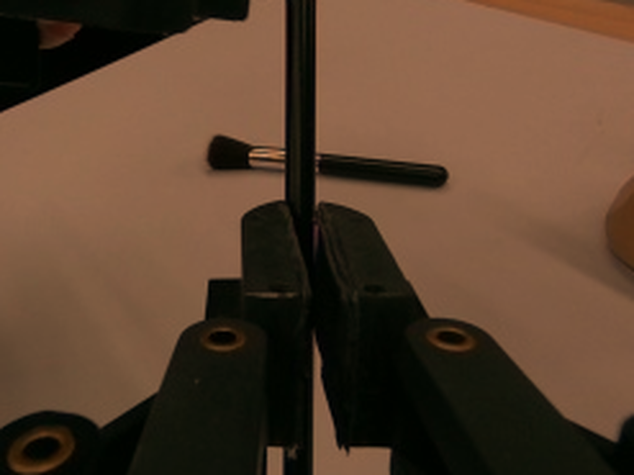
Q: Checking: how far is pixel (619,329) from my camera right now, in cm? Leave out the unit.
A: 24.9
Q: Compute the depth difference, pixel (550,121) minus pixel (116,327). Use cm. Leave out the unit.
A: 8.7
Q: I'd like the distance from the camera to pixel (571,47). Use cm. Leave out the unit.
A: 41.7
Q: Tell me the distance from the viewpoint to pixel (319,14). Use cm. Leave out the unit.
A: 51.2
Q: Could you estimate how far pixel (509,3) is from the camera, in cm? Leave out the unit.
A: 51.8
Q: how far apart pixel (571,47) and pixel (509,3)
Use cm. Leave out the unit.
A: 12.6
